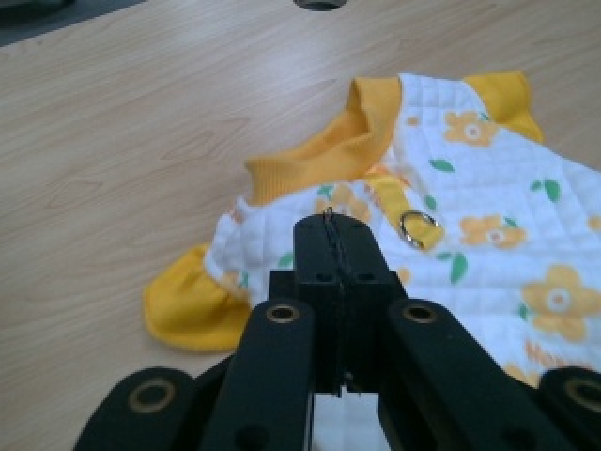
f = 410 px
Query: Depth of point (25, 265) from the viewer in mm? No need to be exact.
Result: Roughly 200 mm
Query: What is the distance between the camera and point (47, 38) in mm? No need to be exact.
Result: Roughly 321 mm
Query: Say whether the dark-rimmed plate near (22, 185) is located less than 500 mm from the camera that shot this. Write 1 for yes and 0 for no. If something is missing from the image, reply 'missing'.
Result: missing
